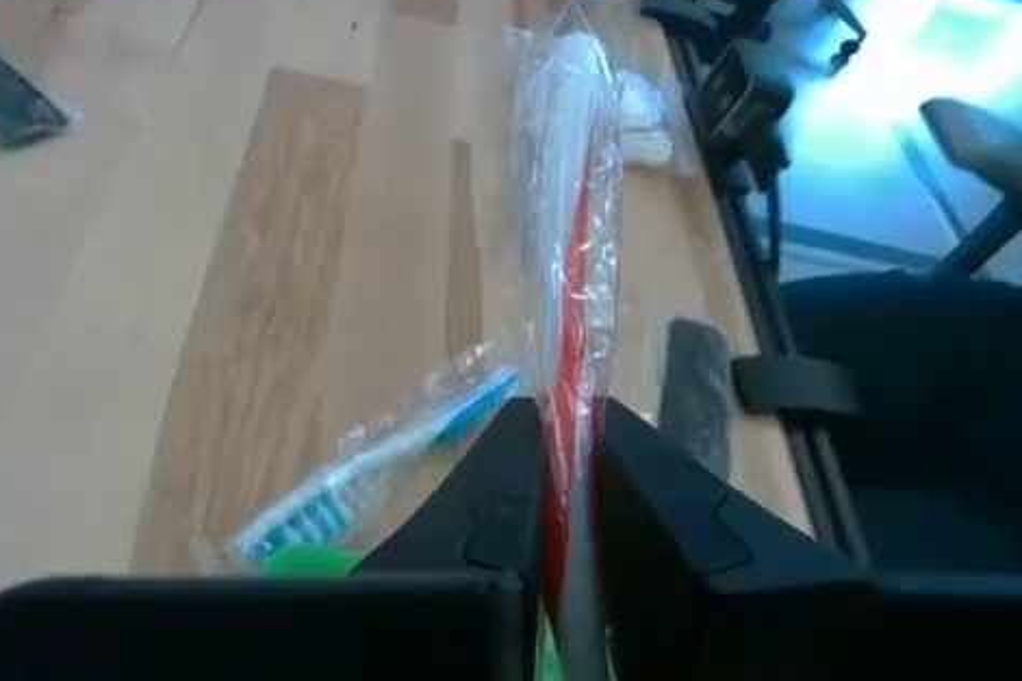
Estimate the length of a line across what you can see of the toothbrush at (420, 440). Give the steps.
Actual span ≈ 11.0 cm
Edges: (250, 561), (517, 372)
Apparent span = √((517 - 250)² + (561 - 372)²) = 327 px
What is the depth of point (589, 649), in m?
0.083
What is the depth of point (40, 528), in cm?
19.4
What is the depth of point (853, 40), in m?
2.570
